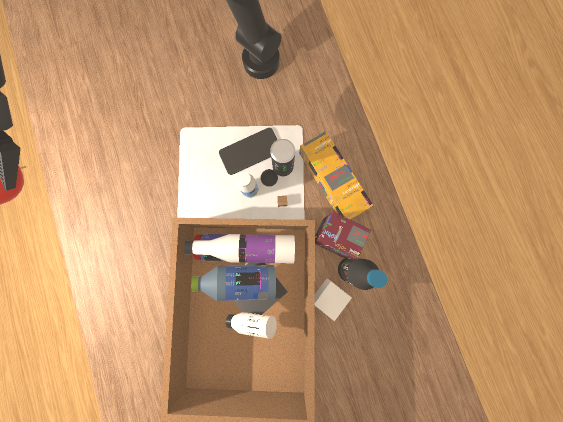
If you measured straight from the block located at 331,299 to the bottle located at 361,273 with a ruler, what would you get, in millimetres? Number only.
131
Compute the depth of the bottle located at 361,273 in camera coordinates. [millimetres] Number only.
596
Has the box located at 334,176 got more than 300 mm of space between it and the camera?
Yes
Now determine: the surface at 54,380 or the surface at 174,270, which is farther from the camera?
surface at 54,380
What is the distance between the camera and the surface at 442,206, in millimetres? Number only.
1456
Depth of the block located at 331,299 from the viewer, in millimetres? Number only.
695
